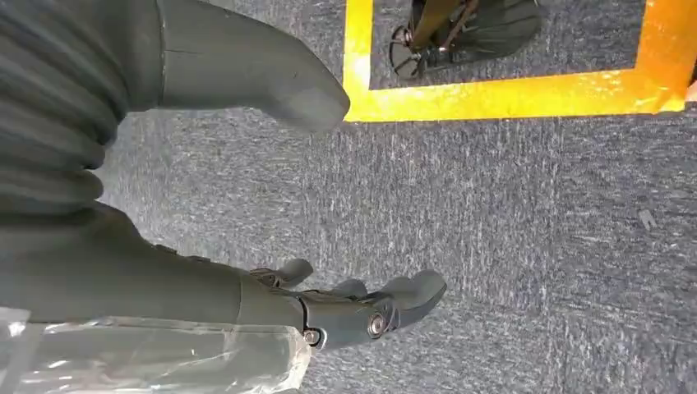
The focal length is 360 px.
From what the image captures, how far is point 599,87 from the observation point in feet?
1.669

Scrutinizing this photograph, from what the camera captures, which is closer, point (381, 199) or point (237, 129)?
point (381, 199)

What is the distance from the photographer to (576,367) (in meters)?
0.543

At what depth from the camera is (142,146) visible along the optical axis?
111.4 centimetres

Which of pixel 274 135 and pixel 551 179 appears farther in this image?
pixel 274 135

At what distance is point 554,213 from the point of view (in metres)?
0.546

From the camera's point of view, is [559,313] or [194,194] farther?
[194,194]

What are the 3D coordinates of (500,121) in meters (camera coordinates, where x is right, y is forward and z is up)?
(0.248, 0.581, 0.128)

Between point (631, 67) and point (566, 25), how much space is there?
0.108 m

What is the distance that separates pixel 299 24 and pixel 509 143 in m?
0.514

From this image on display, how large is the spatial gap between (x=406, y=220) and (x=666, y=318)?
400mm

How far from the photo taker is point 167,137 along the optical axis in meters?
1.044

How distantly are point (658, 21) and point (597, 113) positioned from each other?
132 millimetres

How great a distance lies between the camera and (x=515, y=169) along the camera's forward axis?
1.875 feet

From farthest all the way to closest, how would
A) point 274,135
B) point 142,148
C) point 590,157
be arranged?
1. point 142,148
2. point 274,135
3. point 590,157

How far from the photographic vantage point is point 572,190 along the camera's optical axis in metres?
0.532

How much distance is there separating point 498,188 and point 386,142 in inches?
8.72

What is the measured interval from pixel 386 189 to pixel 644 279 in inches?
16.41

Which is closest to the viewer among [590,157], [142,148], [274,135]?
[590,157]

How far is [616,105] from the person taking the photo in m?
0.500

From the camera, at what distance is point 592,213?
20.48 inches

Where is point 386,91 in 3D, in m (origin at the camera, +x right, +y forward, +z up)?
(0.073, 0.683, 0.208)

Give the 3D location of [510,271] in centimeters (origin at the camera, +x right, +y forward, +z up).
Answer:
(26.6, 58.4, -11.8)
